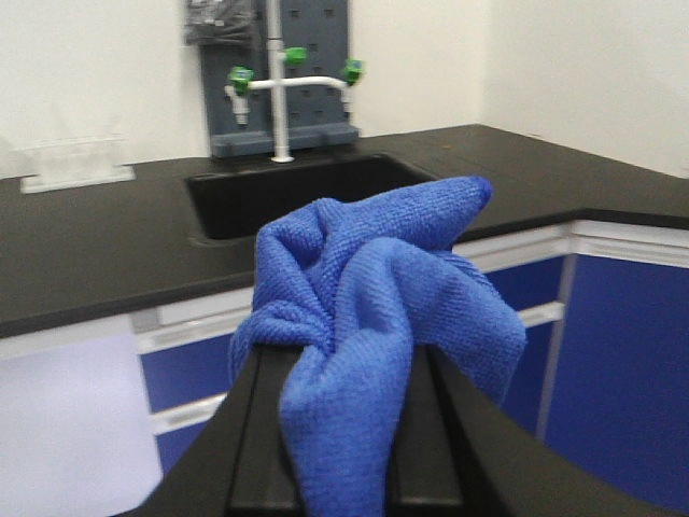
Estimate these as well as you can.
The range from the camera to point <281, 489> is 0.08 m.
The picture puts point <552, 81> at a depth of 1.37 m.
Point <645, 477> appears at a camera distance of 1.18 m.
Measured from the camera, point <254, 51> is 1.34 m away.
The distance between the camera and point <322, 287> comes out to 0.12 m.
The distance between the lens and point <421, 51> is 1.54 m.
